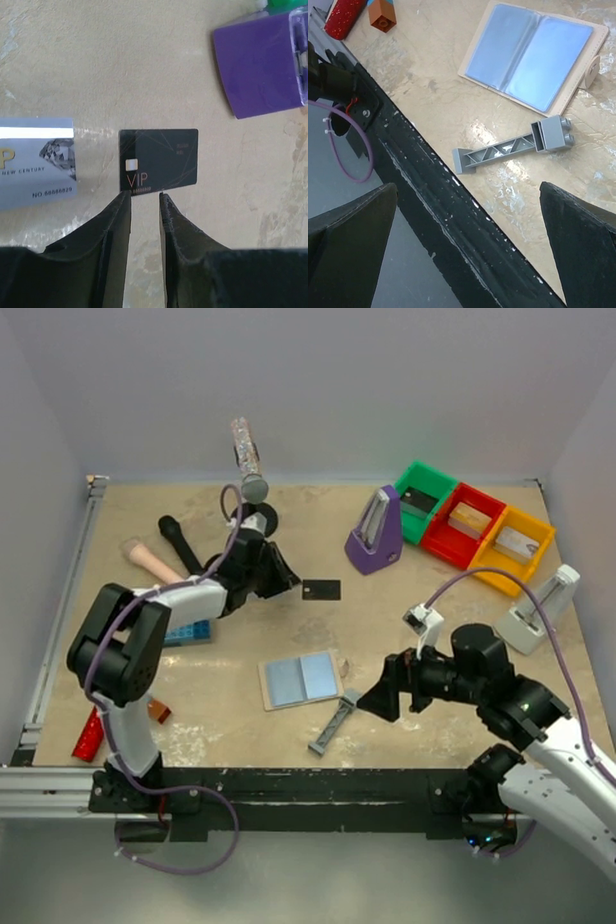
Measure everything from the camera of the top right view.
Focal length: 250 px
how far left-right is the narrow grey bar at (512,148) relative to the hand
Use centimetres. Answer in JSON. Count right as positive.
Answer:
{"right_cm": 4.9}
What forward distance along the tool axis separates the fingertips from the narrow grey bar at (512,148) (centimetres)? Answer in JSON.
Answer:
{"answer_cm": 10.7}
